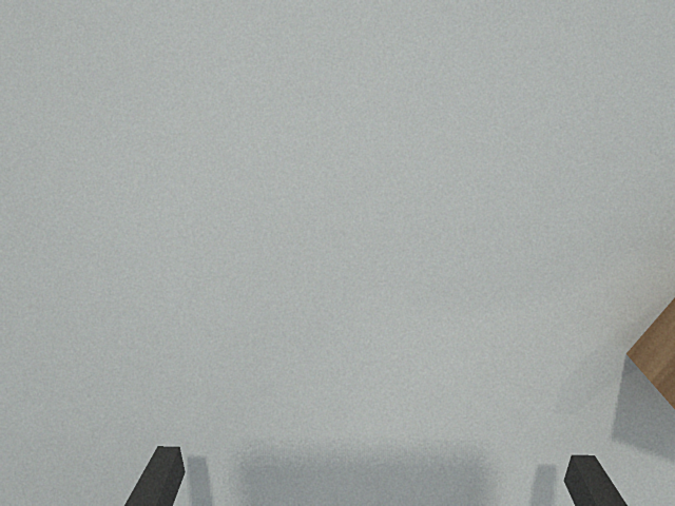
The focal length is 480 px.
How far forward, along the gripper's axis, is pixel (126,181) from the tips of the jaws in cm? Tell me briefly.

Pixel (126,181) is 1.6 cm ahead.

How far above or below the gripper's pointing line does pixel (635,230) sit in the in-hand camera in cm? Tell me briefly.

5.4 cm up relative to the gripper axis.

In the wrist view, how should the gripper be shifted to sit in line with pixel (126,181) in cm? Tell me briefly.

It needs 5.4 cm to the left and 6.5 cm up.

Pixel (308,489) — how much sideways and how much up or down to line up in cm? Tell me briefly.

Approximately 1.8 cm to the left and 2.9 cm down.

